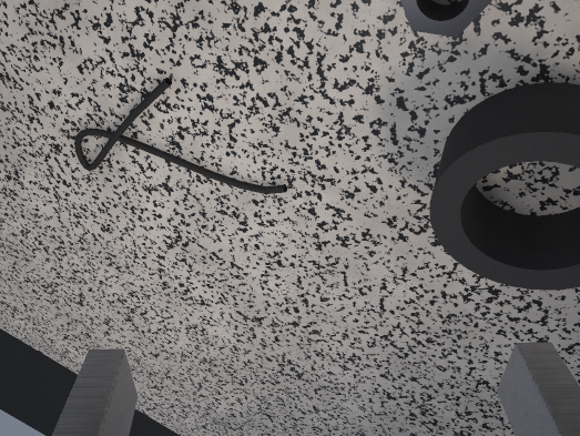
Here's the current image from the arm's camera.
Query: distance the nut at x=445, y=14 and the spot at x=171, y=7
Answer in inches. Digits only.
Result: 6.6
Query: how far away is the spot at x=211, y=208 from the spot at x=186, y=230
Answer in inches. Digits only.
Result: 1.9
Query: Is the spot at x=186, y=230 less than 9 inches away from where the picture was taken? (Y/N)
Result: N.
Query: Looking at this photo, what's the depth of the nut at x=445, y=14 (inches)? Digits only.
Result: 10.3
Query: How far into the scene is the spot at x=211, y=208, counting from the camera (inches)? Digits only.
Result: 17.4
